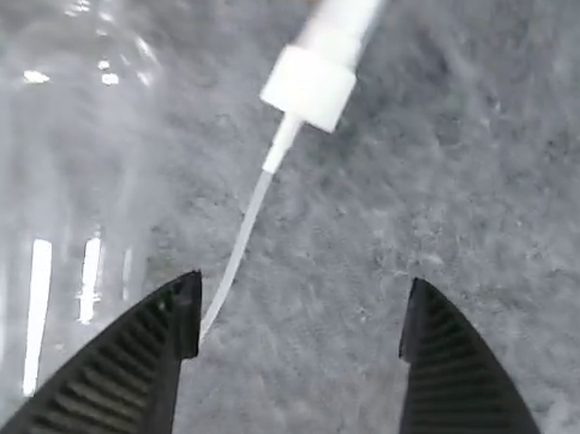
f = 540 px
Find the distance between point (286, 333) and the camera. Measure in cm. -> ~17.9 centimetres.
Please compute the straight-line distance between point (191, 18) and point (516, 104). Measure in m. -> ~0.100 metres.
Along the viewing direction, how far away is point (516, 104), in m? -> ~0.164 metres.
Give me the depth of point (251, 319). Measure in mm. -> ~177 millimetres.
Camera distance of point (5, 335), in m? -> ~0.176 metres.
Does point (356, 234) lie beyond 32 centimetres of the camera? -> Nope.
